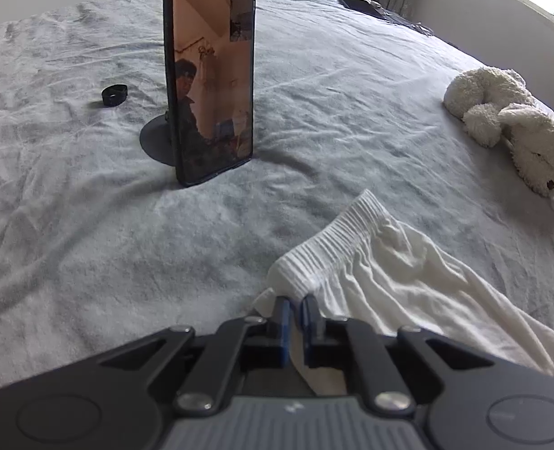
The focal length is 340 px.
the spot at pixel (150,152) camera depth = 10.4 inches
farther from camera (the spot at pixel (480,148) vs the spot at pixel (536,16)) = the spot at pixel (536,16)
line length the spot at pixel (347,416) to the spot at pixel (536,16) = 105.2 inches
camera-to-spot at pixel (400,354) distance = 3.3 inches
